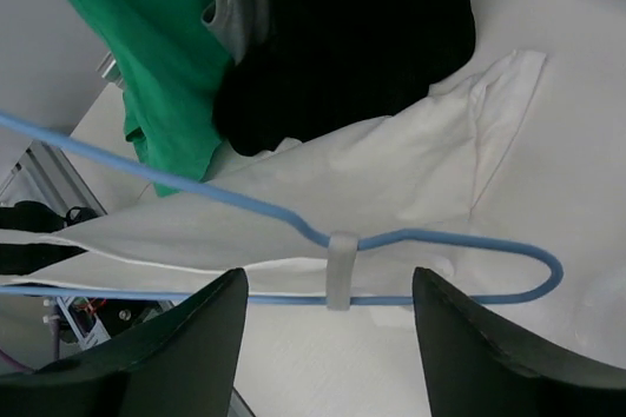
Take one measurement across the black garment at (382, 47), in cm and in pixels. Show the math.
Actual span ≈ 22.0 cm
Edge pixels: (258, 47), (473, 47)
Apparent span = 473 - 258 = 215 px
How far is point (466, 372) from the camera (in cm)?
9.0
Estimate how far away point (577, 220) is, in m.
0.36
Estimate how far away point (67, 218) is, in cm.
59.6
